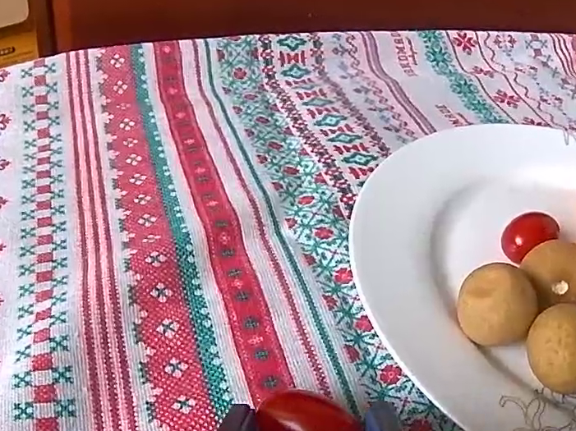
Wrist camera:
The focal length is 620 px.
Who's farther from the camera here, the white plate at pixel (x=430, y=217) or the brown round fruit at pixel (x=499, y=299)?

The white plate.

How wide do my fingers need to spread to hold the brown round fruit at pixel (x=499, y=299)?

2.6 cm.

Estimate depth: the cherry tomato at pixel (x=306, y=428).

15.6 cm.

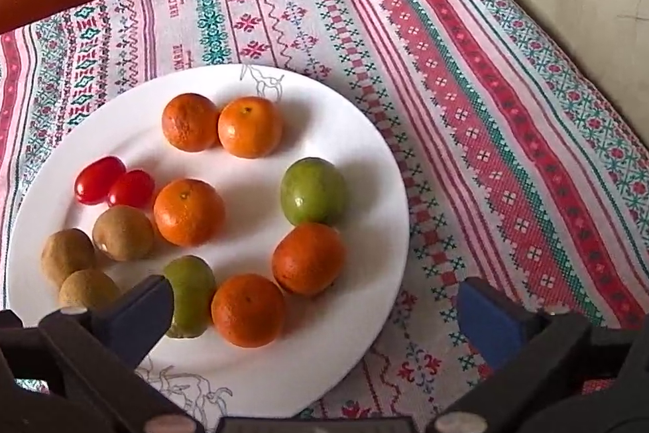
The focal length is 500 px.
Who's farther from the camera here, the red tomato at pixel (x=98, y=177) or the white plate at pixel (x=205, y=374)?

The red tomato.

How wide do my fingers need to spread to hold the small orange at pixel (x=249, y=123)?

3.2 cm.

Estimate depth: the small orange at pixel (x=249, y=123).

23.7 cm.

